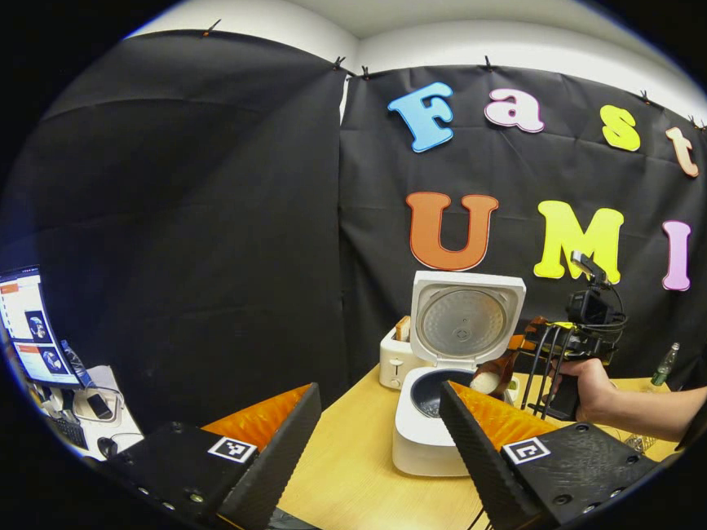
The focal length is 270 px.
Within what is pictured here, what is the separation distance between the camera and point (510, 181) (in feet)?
2.24

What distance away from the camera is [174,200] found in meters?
0.51

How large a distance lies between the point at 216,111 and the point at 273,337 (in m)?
0.78

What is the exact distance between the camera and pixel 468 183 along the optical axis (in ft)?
2.47

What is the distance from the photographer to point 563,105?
20.29 inches

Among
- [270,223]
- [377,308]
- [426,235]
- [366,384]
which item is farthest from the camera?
[377,308]

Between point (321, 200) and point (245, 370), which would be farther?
point (321, 200)

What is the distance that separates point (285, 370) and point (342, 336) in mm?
282

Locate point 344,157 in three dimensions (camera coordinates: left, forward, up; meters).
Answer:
(0.046, 0.929, 0.469)

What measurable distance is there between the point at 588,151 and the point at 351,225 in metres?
0.92

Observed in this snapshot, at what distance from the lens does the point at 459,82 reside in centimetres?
69.6

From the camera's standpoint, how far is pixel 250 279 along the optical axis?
2.290ft

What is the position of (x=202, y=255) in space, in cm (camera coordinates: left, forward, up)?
(38.8, 58.6, 3.0)

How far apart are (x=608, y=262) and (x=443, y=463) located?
2.685 feet

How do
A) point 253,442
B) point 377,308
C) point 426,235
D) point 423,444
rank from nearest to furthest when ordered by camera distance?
1. point 253,442
2. point 423,444
3. point 426,235
4. point 377,308

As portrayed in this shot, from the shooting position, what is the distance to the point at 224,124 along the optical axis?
560mm

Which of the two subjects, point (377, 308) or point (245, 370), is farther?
point (377, 308)

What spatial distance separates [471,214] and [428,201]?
153 mm

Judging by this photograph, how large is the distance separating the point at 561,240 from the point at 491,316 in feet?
1.51

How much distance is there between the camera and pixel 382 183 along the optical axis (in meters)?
0.88

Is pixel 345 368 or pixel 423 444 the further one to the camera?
pixel 345 368

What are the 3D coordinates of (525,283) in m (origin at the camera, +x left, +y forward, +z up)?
(-0.539, 0.689, -0.062)

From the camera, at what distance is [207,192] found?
57.5cm
